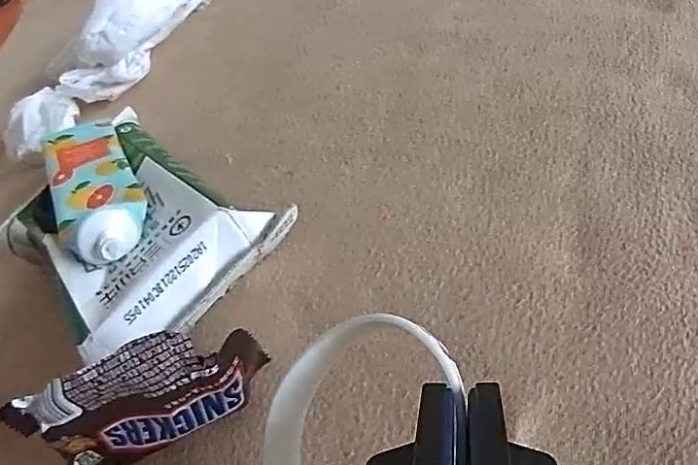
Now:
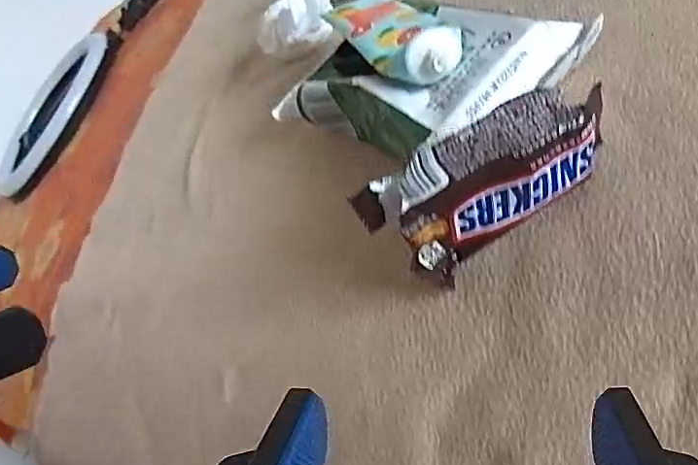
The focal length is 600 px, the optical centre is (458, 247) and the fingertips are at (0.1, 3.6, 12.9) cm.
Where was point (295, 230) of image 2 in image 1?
out of view
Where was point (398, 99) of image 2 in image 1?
[72, 278]
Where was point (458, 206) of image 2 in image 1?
[102, 427]
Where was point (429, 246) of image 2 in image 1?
[83, 454]
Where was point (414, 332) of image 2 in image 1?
out of view
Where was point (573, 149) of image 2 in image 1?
[213, 390]
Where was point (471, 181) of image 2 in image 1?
[106, 411]
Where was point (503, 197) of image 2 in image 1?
[147, 424]
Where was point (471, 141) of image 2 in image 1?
[95, 382]
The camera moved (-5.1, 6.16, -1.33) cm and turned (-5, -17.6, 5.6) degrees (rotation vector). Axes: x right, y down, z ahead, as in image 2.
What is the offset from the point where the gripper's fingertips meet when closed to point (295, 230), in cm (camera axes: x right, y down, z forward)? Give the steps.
Match in image 1: out of view, so can't triangulate
Depth by eye ≈ 26.9 cm
Right of the camera ≈ -7.5 cm
Down from the camera ≈ -0.8 cm
Offset = (right, down, depth) - fingertips = (-7.5, -0.8, 26.9) - (0.1, 3.6, 12.9) = (-7.6, -4.4, 14.0) cm
Is that point where the fingertips would close? no
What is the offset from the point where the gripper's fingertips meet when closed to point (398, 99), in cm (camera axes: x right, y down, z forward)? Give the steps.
Match in image 1: (72, 278)
Lens distortion: too large to triangulate
Depth by eye ≈ 22.4 cm
Right of the camera ≈ -2.3 cm
Down from the camera ≈ -5.7 cm
Offset = (right, down, depth) - fingertips = (-2.3, -5.7, 22.4) - (0.1, 3.6, 12.9) = (-2.4, -9.3, 9.5) cm
Is that point where the fingertips would close? no
